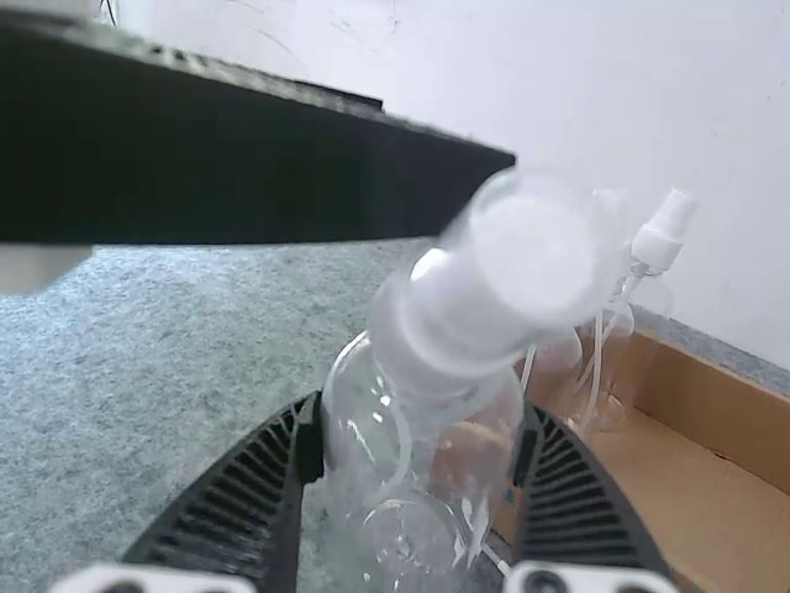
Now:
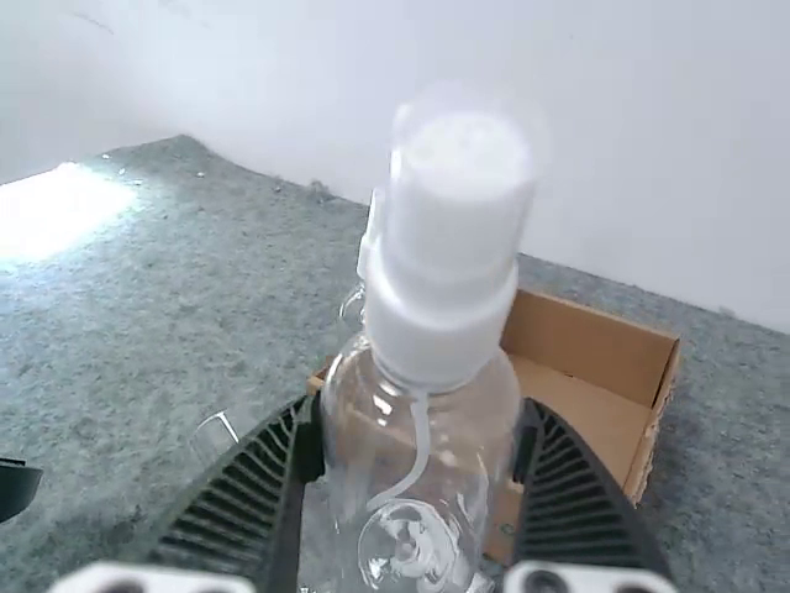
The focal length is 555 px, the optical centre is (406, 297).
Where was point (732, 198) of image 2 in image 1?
out of view
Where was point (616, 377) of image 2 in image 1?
[781, 469]
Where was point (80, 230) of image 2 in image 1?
hidden
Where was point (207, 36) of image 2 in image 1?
[376, 60]
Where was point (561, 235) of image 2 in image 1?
[713, 304]
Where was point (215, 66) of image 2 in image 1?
[377, 89]
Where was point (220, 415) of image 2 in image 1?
hidden
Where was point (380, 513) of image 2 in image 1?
moved
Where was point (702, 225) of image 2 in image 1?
out of view
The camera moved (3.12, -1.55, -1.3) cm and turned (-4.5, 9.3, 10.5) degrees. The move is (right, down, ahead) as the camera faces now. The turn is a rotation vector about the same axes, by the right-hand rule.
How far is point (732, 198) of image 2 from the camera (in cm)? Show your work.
Same point in image 1: out of view, so can't triangulate
Estimated depth ≈ 44.5 cm
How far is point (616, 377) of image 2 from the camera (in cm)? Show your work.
Same point in image 1: (781, 469)
Lens distortion: small
With the camera's turn undone = (781, 469) rotated by (4.5, -9.3, -10.5) degrees = (676, 354)
Disparity in x = 676 - 616 = 60 px
Pixels from centre = 676 - 406 = 270 px
Depth = (focal length × move right - pixels from centre × move ahead) / disparity = (555 × 3.12 - 270 × (-1.3)) / 60 = (1731.6 - (-351)) / 60 = 2082.6 / 60 = 34.7 cm
